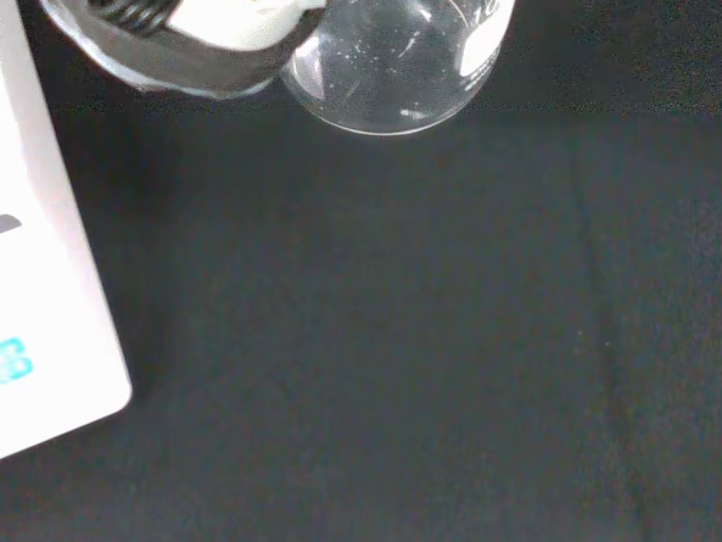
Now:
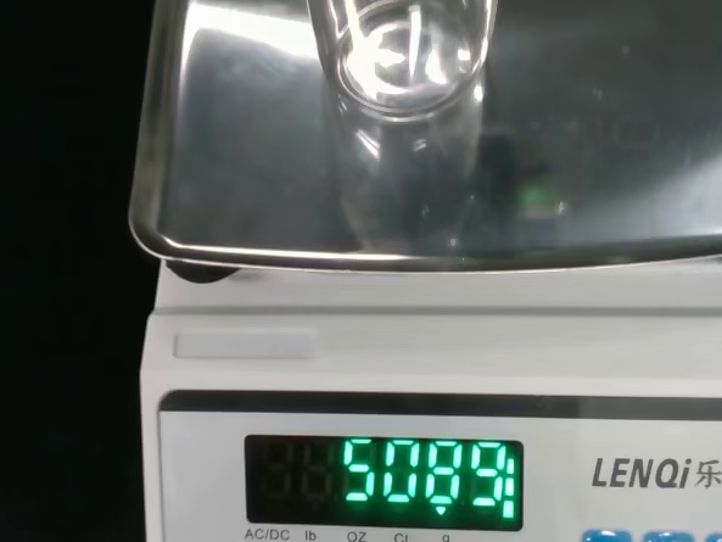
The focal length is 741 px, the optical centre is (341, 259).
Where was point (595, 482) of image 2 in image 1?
out of view
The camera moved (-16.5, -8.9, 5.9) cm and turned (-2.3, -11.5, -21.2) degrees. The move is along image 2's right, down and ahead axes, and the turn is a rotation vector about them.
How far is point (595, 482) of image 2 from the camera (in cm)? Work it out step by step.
Match in image 1: out of view, so can't triangulate
Estimated depth ≈ 19.9 cm
